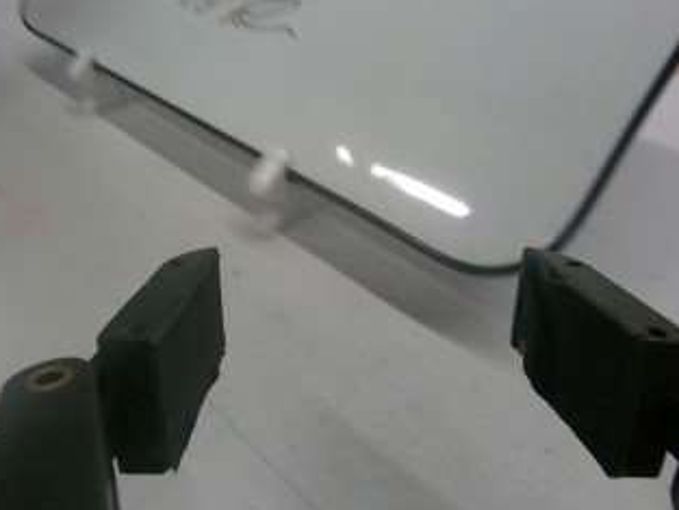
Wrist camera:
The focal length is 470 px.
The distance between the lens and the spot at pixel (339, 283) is 8 inches.
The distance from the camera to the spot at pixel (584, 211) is 6 inches.
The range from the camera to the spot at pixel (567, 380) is 3 inches.
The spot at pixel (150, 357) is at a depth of 3 inches.
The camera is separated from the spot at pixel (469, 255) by 6 inches.
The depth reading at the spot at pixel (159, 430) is 3 inches.
